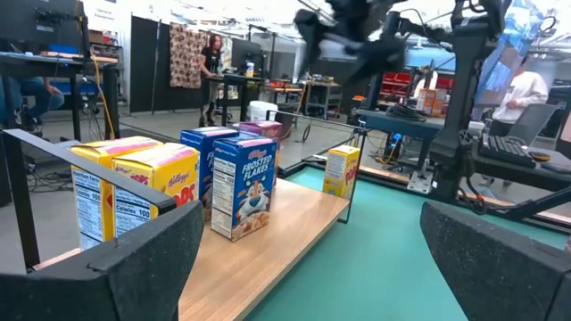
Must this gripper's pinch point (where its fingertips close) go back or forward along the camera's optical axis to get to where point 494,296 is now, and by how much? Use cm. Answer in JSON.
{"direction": "back", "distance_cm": 3.5}

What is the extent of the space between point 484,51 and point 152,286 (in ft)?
2.28

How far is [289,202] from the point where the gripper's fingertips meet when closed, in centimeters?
38.9

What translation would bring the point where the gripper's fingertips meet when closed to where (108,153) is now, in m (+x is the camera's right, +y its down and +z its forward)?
(-0.161, -0.027, 0.131)

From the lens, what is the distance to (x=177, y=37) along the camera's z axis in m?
4.33

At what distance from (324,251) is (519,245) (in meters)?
0.39

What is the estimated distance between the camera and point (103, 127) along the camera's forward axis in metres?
3.19

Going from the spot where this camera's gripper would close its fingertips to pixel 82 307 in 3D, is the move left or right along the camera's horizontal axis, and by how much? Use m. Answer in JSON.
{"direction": "left", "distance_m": 0.047}

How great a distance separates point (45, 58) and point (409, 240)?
9.134ft

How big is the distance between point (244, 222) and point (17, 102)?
9.030 feet

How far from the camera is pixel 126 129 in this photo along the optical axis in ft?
11.07

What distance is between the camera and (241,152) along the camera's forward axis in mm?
329

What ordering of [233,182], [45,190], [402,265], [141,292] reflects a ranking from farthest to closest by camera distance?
[45,190]
[402,265]
[233,182]
[141,292]

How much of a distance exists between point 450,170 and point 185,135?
596mm

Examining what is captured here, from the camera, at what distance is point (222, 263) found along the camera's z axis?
1.051ft

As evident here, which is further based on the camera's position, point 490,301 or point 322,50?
point 322,50

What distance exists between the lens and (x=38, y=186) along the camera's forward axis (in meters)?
2.20

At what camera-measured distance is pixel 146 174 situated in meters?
0.23

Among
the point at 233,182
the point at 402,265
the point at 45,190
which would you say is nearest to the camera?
the point at 233,182

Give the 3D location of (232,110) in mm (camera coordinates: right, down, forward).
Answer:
(-771, -738, 4014)

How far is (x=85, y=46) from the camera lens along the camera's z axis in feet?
7.80

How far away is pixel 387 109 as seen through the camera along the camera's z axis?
3.725 feet

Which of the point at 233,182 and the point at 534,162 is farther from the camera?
the point at 534,162

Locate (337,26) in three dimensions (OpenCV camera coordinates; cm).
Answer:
(7.4, -20.4, 42.8)

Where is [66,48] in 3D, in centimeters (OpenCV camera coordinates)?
(-182.8, -94.7, 235.7)

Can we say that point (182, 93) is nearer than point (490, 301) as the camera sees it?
No

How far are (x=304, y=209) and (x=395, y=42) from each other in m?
0.28
